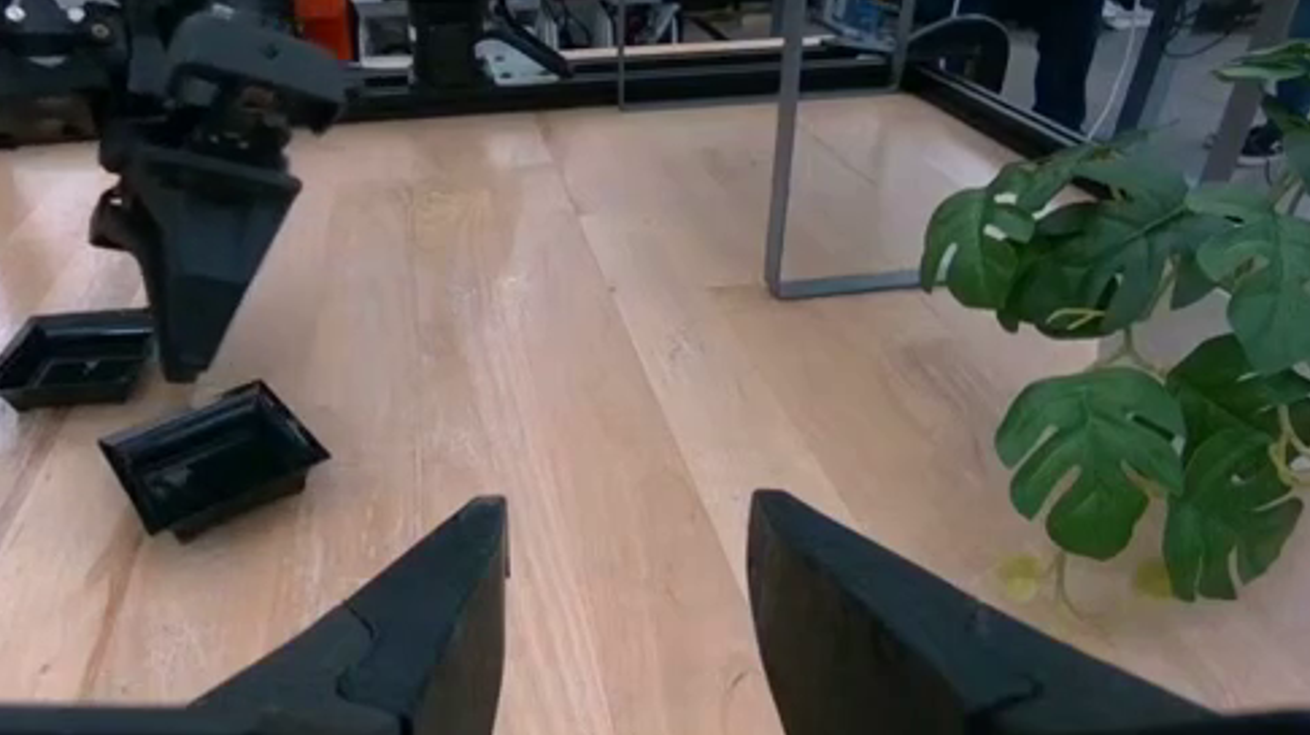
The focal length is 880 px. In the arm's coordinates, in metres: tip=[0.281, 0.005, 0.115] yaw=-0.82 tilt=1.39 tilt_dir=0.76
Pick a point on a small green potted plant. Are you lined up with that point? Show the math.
Small green potted plant: at (1200, 431)
Spot straight below the gripper: below the image
Offset right in the image ≈ 0.169 m
Offset up in the image ≈ 0.111 m
Image right, in the arm's axes = (cos(yaw), sin(yaw)) = (cos(-0.82), sin(-0.82)) = (0.682, -0.731)
Image up, in the arm's axes = (-sin(yaw), cos(yaw)) = (0.731, 0.682)
Move = offset right × image right + offset up × image up = 0.169 × (0.682, -0.731) + 0.111 × (0.731, 0.682) = (0.196, -0.048) m
Target = tip + move = (0.281, 0.005) + (0.196, -0.048) = (0.477, -0.043) m
Length of the move = √(0.196² + (-0.048)²) = 0.202 m
Lined up (within 0.02 m)? 0.202 ≥ 0.02, so no
